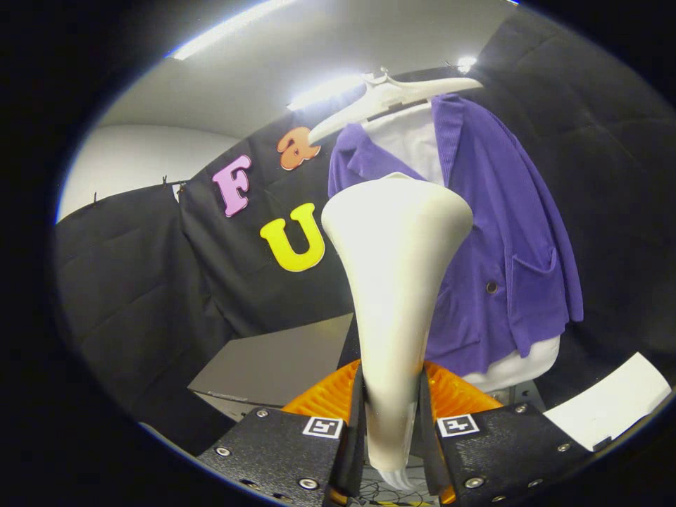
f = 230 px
[request] Point to the soft purple jacket, then give the depth in centimetres. If something is missing from the image, reply missing.
[reply] (515,267), 27.8 centimetres
[request] How far does point (453,165) sit from point (482,387)?
[reply] 51.0 centimetres.
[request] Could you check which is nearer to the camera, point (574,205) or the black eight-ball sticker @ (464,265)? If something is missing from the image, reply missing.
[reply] missing
